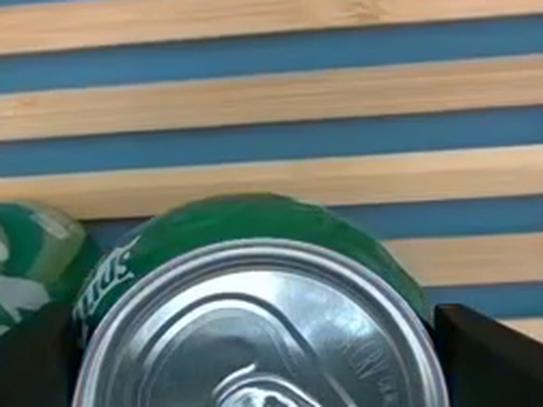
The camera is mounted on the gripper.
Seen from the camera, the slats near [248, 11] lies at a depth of 22.2 centimeters.
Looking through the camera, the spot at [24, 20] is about 22.2 centimeters away.
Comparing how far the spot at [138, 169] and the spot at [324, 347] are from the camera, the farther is the spot at [138, 169].
